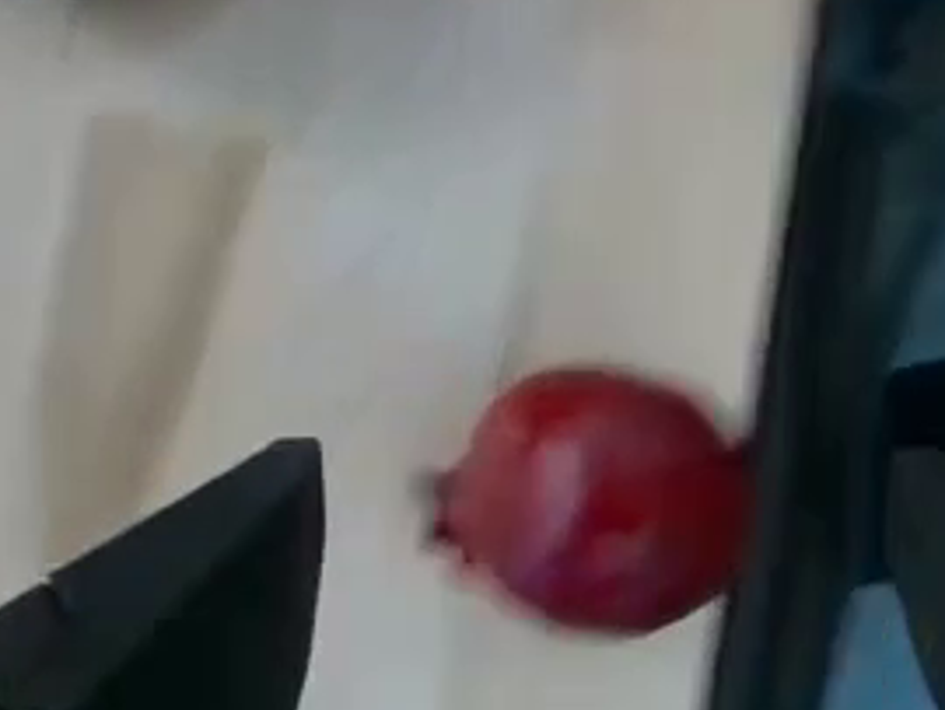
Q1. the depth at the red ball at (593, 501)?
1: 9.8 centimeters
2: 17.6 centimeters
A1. 2

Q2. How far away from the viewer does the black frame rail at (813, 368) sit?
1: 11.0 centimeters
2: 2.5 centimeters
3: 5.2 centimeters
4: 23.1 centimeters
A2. 4

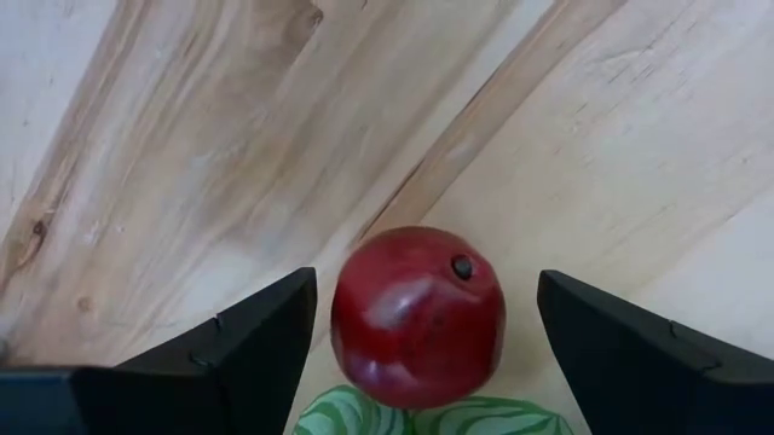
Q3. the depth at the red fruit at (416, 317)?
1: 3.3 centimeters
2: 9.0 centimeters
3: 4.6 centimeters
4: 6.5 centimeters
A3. 2

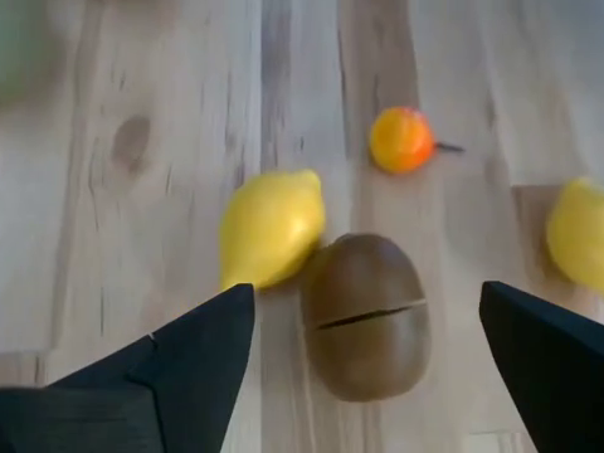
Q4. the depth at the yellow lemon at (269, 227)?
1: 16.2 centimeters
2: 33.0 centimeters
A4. 1

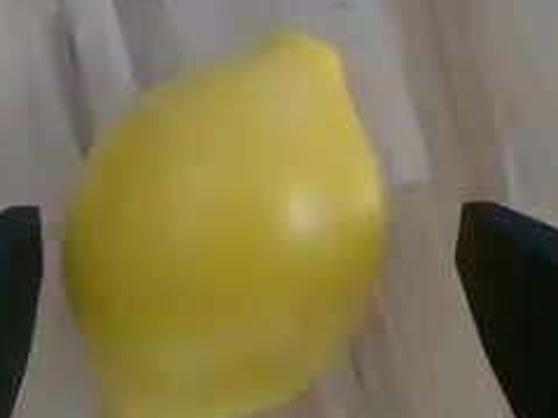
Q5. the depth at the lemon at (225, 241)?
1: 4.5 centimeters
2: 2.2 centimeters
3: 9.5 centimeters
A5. 3

